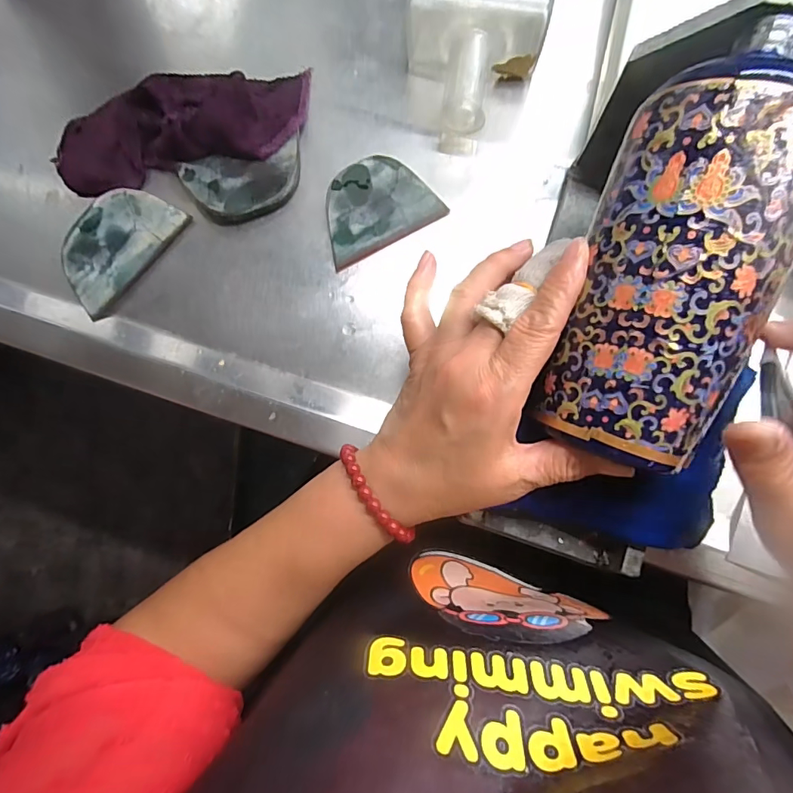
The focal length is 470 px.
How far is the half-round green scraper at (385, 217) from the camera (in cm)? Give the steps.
Endpoints: (334, 267), (448, 207)
Physical span ~ 8.9 cm
Span in pixels = sqrt((448 - 334)**2 + (267 - 207)**2) = 129 px
Distance = focal length * physical span / span in pixels = 470 * 8.9 / 129 = 32.4 cm
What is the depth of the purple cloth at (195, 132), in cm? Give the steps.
Endpoints: (56, 153), (309, 93)
Physical span ~ 18.4 cm
Span in pixels = sqrt((309 - 56)**2 + (153 - 93)**2) = 260 px
Distance = focal length * physical span / span in pixels = 470 * 18.4 / 260 = 33.3 cm
